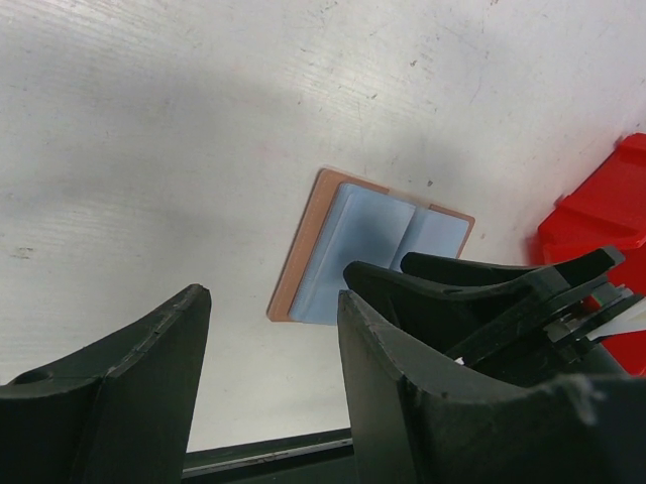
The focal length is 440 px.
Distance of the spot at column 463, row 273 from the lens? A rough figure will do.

From the lens, the spot at column 463, row 273 is about 273 mm away.

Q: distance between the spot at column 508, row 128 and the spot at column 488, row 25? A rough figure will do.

The Euclidean distance from the spot at column 508, row 128 to the spot at column 488, row 25 measures 83 mm.

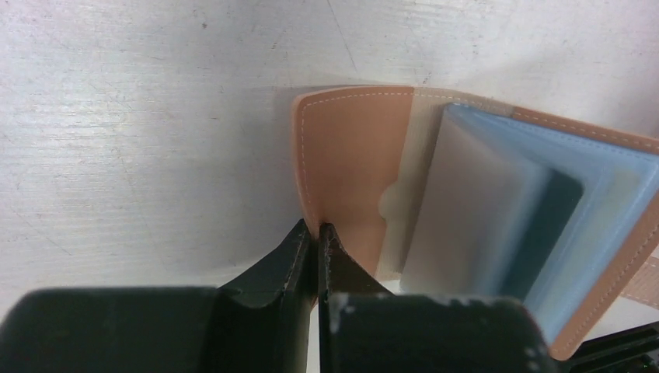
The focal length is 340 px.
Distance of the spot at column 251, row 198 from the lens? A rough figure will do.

From the lens, the spot at column 251, row 198 is about 138 mm away.

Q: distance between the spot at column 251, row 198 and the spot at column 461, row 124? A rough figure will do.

The Euclidean distance from the spot at column 251, row 198 to the spot at column 461, row 124 measures 91 mm.

